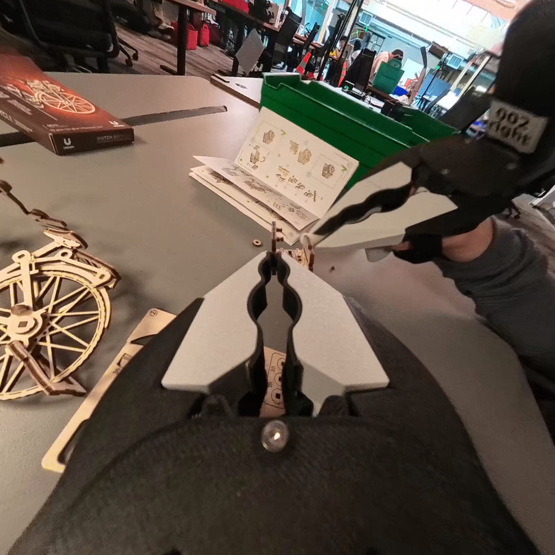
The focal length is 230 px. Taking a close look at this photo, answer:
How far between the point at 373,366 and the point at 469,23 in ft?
22.962

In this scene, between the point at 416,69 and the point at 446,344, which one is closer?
the point at 446,344

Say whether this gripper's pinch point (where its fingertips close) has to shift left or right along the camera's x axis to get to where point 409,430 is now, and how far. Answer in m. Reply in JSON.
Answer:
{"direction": "right", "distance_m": 0.031}

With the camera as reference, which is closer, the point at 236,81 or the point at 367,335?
the point at 367,335

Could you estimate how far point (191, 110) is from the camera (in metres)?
0.446

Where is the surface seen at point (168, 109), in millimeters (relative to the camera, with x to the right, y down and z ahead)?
(-194, -299, 414)

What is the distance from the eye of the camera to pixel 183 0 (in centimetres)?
215.7

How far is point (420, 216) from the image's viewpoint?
0.168 meters

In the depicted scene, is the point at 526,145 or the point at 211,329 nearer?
the point at 211,329

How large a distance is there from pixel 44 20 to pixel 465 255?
2.193 m

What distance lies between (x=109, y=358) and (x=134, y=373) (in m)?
0.099

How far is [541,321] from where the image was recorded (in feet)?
0.795

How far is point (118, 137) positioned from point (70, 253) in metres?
0.226

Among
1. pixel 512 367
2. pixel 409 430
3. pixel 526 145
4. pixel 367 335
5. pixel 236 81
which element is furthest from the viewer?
pixel 236 81

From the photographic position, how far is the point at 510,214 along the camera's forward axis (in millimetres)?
3743

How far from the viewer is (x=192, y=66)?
3433 millimetres

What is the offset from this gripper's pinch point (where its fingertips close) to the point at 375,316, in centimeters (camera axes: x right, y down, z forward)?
(10.0, 5.6, 8.8)

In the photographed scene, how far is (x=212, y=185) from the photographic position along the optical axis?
11.58 inches

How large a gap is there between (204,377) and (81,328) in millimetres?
132

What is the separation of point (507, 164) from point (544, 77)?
0.055 m

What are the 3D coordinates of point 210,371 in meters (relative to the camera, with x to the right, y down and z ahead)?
(-0.019, 0.027, 0.067)

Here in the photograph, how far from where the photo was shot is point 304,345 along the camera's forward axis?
0.248ft

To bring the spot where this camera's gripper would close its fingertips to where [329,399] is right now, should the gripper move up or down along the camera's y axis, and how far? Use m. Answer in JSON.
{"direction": "down", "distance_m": 0.047}

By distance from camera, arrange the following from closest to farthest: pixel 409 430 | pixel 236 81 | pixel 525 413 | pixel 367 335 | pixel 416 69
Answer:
1. pixel 409 430
2. pixel 367 335
3. pixel 525 413
4. pixel 236 81
5. pixel 416 69

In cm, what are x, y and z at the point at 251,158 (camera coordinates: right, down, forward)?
(-4.0, -17.8, 34.8)

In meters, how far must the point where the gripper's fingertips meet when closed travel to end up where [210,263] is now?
0.089

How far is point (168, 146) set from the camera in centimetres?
33.1
